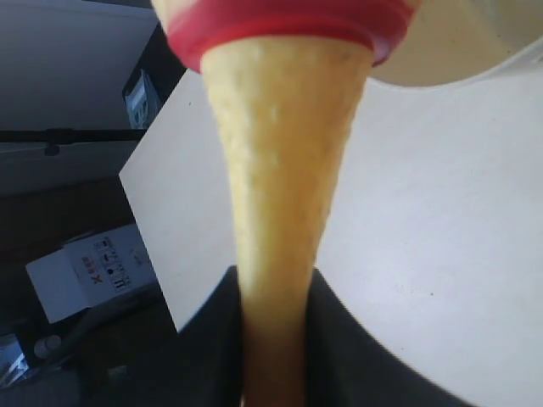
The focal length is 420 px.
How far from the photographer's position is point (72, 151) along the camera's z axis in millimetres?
1375

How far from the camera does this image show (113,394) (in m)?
0.06

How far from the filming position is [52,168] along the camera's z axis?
4.723 ft

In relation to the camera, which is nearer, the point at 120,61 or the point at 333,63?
the point at 333,63

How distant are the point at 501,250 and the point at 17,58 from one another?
0.96 meters

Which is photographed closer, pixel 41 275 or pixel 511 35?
pixel 511 35

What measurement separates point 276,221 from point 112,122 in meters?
1.30

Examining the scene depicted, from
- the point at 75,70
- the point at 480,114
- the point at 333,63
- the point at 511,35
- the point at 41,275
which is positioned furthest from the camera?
the point at 41,275

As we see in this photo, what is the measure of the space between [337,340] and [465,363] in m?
0.28

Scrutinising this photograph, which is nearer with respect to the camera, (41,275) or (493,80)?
(493,80)

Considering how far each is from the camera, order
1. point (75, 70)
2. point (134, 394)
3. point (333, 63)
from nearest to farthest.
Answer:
point (134, 394), point (333, 63), point (75, 70)

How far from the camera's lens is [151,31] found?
38.48 inches

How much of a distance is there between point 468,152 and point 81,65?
0.94m

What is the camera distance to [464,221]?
29.5 cm

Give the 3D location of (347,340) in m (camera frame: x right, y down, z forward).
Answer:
(0.014, 0.029, 0.079)

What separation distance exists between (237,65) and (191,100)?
451 mm

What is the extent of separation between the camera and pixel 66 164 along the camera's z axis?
1.45 metres

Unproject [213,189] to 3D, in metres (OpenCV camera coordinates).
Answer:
(-0.069, 0.006, 0.507)

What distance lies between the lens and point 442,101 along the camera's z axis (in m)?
0.29

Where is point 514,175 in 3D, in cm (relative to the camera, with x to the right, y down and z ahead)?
(15.6, -0.5, 26.9)

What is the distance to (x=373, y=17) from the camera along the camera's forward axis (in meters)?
0.08

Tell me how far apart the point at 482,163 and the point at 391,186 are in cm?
7.0

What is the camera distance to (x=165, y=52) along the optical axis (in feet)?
2.80
